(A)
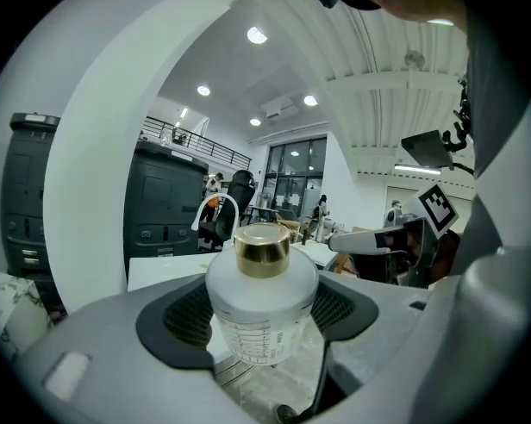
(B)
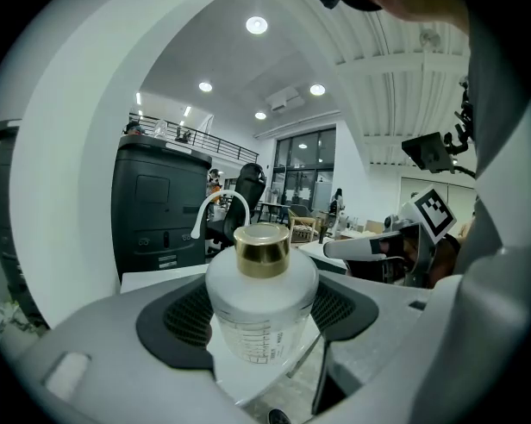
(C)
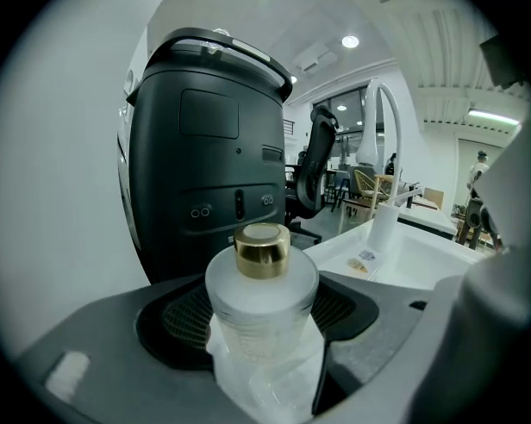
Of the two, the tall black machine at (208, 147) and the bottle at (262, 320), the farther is the tall black machine.
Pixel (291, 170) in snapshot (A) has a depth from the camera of 5.9 metres.
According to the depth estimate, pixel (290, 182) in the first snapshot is 5.9 metres from the camera.
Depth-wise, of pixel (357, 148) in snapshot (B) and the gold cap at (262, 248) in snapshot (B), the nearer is the gold cap at (262, 248) in snapshot (B).
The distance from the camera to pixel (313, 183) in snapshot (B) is 5.2 metres.
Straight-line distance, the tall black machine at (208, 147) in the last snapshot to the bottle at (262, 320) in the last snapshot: 0.3 metres.
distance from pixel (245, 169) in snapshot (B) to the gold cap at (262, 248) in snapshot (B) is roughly 1.1 metres
